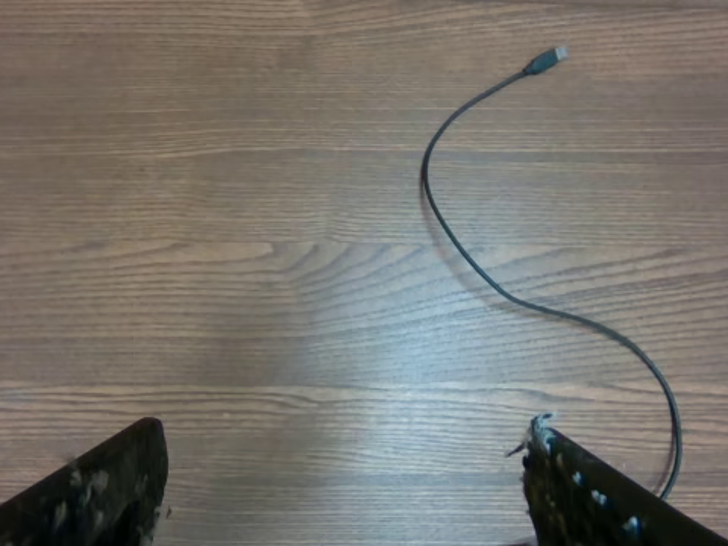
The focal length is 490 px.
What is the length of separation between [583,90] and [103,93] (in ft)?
1.510

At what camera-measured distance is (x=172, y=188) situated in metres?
0.438

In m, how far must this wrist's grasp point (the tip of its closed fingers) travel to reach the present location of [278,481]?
0.333

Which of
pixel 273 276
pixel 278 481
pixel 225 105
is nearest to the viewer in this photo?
pixel 278 481

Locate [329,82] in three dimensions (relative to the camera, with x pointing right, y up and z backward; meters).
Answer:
(-0.033, 0.182, -0.470)

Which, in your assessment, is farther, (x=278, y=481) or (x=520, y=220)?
(x=520, y=220)

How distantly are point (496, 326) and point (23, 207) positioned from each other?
16.91 inches

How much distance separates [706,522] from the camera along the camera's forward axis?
0.407 m

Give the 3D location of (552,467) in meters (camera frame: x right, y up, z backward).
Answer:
(0.032, -0.033, -0.084)

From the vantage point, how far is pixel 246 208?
438 millimetres

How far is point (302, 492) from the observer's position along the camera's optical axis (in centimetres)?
39.2

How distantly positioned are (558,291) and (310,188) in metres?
0.241

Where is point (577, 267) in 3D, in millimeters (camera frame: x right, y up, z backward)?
(191, 5, -446)

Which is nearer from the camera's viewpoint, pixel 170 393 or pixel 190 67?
pixel 170 393

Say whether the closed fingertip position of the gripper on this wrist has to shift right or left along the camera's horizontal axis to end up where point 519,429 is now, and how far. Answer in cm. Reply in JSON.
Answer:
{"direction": "right", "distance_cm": 13.3}

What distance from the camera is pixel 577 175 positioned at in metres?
0.465

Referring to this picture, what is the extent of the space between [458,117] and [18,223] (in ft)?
1.344

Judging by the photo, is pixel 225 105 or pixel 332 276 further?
pixel 225 105

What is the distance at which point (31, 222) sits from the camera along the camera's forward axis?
42.4cm

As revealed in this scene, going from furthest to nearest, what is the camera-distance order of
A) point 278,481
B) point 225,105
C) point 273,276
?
point 225,105, point 273,276, point 278,481

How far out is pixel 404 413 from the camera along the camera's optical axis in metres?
0.410

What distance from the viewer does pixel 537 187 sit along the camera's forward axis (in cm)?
46.0

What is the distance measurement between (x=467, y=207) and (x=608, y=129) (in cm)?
16.4

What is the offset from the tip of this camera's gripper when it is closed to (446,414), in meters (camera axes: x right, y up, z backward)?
(0.072, -0.084, -0.317)

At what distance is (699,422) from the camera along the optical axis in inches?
16.70

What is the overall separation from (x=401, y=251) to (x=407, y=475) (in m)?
0.188

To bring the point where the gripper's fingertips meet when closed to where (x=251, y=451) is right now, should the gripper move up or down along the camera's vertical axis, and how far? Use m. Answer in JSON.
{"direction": "down", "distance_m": 0.110}
